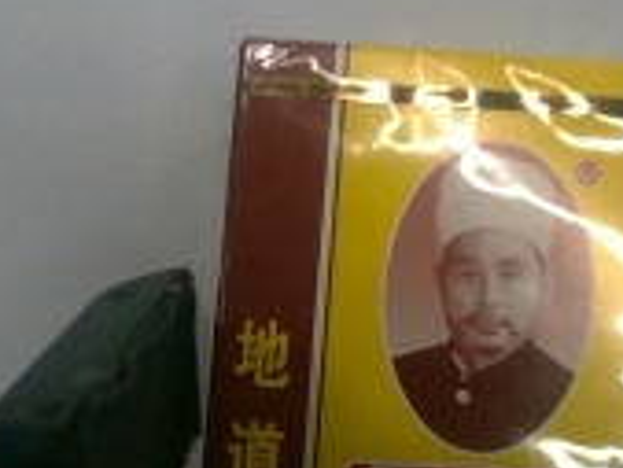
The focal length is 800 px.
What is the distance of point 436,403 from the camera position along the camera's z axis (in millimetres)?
78

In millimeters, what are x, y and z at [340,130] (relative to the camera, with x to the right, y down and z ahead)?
(3, -10, 82)

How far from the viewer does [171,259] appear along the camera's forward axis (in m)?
0.115

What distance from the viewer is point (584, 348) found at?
7.7 centimetres

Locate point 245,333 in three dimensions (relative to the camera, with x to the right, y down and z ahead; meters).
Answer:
(-0.006, 0.010, 0.081)

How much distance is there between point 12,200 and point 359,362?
64mm

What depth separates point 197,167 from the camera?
116 millimetres

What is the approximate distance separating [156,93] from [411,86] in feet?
0.160

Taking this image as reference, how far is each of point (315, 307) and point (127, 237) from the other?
45 millimetres

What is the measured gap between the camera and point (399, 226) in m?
0.080

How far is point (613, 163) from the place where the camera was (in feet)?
0.257

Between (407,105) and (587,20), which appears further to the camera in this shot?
(587,20)

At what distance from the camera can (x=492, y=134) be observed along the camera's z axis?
80 millimetres

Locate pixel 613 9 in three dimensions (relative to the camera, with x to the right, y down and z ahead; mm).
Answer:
(44, -32, 113)

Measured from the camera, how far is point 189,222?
0.115 meters

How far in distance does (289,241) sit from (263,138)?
11mm

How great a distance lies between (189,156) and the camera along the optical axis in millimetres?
116

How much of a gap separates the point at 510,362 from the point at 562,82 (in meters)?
0.029

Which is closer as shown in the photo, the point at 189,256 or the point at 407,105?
the point at 407,105
